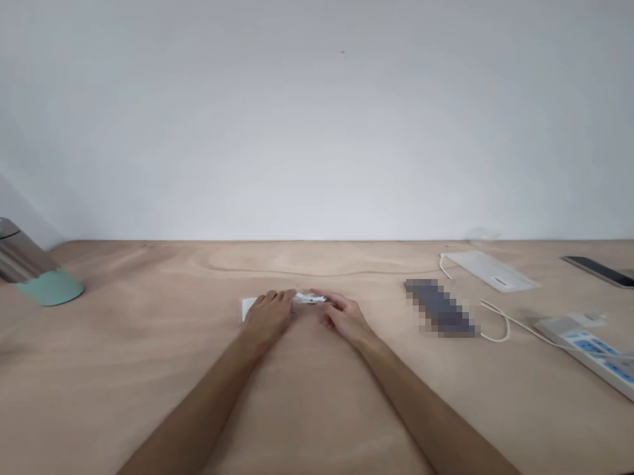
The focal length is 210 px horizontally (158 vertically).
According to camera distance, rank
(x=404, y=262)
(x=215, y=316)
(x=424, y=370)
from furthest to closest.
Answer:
(x=404, y=262), (x=215, y=316), (x=424, y=370)

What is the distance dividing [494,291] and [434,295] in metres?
0.189

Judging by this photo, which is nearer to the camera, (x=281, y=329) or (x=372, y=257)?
(x=281, y=329)

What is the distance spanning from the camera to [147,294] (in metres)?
0.431

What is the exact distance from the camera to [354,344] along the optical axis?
1.102 feet

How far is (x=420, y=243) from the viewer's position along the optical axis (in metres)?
0.768

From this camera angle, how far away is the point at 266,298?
1.267 ft

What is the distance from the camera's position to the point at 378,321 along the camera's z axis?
1.378ft

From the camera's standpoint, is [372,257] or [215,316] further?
[372,257]

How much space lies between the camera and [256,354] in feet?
1.024

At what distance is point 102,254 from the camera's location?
0.556m

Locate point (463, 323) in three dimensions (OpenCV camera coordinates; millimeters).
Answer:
(290, 226, 426)

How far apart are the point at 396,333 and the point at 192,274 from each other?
48.7cm

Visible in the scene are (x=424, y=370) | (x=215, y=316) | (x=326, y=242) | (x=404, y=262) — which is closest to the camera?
(x=424, y=370)

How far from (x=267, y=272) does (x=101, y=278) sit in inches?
15.24

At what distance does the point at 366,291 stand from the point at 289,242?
0.315 metres

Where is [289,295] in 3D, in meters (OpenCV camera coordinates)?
(-0.053, 0.143, 0.386)

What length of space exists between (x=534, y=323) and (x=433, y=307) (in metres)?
0.229

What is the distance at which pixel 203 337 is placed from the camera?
0.347 metres

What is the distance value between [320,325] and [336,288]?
0.412 ft

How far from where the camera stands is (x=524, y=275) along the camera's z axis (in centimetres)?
62.9

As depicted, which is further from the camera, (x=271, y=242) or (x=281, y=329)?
(x=271, y=242)

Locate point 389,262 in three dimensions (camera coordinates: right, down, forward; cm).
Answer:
(21.4, 9.9, 62.5)
